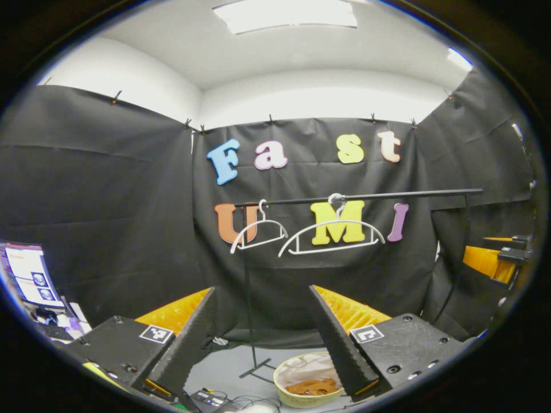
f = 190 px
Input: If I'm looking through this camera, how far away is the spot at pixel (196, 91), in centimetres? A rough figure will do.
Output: 169 centimetres
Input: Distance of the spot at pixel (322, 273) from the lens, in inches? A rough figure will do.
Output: 40 inches
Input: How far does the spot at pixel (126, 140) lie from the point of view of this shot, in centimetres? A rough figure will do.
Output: 69 centimetres
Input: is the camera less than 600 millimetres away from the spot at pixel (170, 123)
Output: nope
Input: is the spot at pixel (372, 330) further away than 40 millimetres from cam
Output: yep
